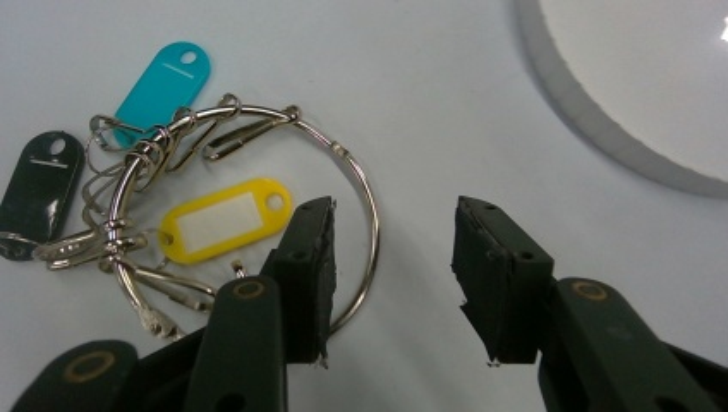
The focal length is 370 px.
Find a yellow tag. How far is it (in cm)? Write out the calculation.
Position in the image: (241, 213)
Edges: (161, 242), (291, 198)
Size in the image = √((291 − 161)² + (242 − 198)²) = 137 px
Actual size ≈ 4.7 cm
Distance from the camera = focal length × actual size ÷ size in the image = 370 × 4.7 ÷ 137 = 12.7 cm
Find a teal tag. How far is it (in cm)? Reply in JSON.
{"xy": [170, 83], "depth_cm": 14.1}
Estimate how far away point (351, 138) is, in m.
0.145
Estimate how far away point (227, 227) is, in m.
0.134
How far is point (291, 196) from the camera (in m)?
0.139
